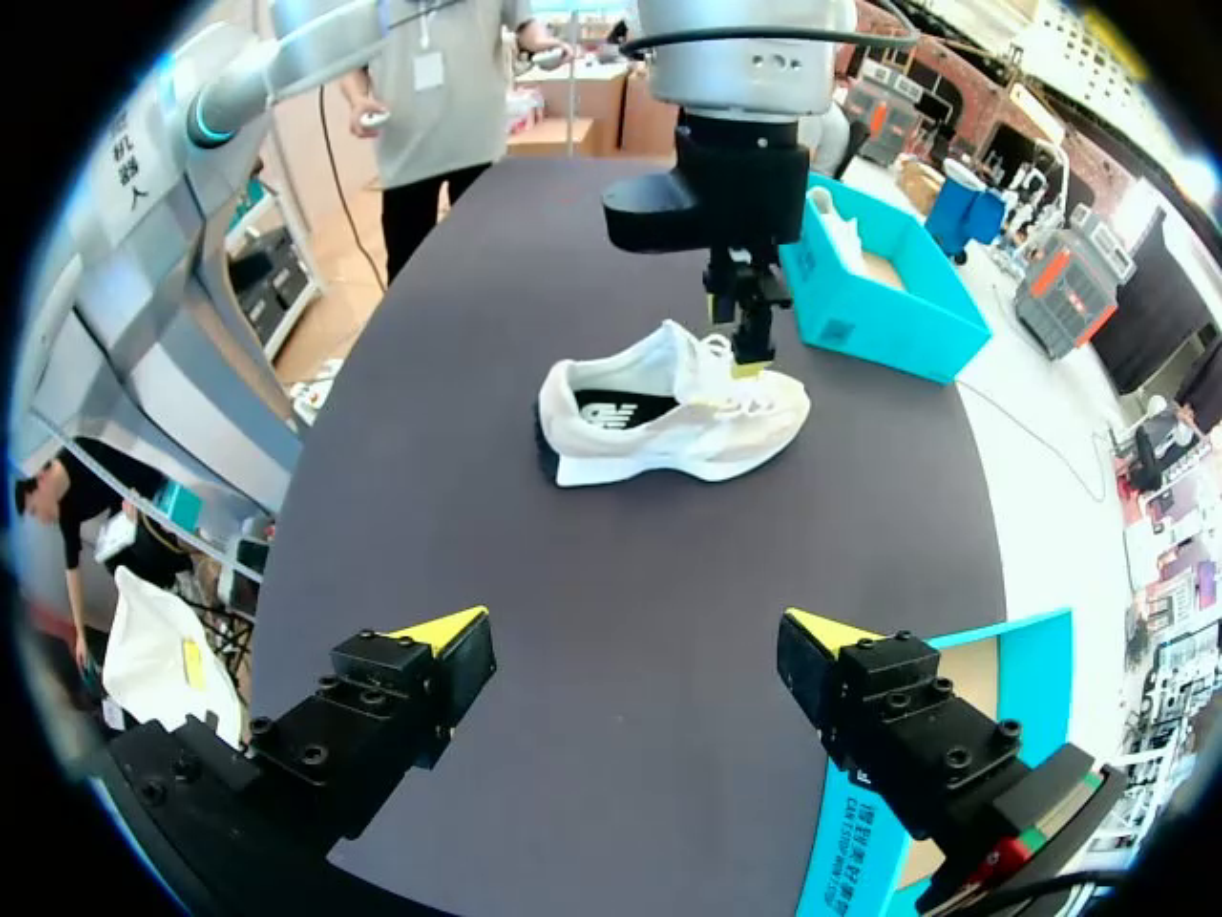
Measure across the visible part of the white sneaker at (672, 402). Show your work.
True size ≈ 13.9 cm
Edges: (670, 321), (675, 468)
Apparent size = sqrt((675 - 670)^2 + (468 - 321)^2) = 147 px
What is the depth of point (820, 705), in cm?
7.9
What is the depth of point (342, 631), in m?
0.30
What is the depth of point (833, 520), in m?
0.41
